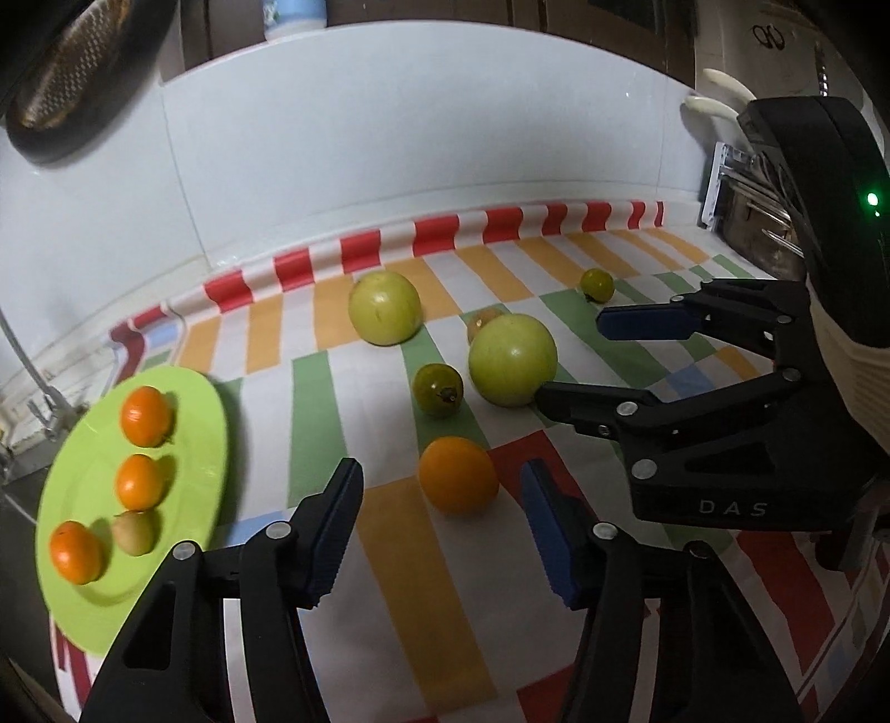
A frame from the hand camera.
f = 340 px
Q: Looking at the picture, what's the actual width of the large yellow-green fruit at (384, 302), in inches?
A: It measures about 1.9in.
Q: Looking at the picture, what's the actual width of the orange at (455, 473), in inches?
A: It measures about 1.2in.
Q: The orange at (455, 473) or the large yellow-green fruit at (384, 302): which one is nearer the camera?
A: The orange is the nearer one.
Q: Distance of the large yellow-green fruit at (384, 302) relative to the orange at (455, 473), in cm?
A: I'd say 12.1cm.
